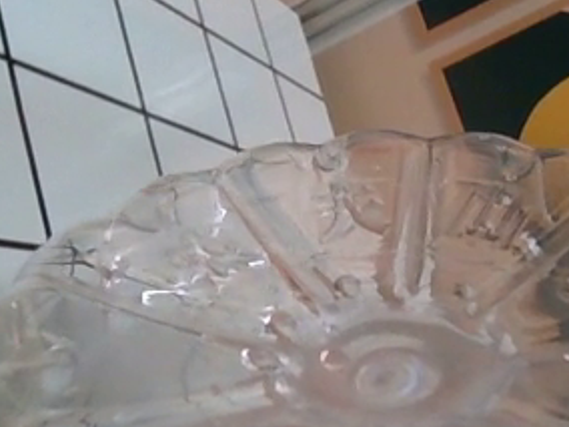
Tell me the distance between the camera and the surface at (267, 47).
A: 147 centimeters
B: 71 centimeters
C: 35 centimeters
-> B
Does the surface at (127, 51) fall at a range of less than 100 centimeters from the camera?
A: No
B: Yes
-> B
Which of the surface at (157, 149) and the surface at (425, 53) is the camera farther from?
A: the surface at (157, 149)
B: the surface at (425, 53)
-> B
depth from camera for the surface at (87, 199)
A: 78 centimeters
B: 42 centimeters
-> B
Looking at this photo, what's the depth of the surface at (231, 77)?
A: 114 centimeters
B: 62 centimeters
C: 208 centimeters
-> B
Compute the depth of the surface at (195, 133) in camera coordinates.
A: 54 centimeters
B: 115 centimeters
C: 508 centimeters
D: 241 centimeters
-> A
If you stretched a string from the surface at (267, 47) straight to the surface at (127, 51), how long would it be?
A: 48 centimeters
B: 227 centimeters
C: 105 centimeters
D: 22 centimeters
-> D
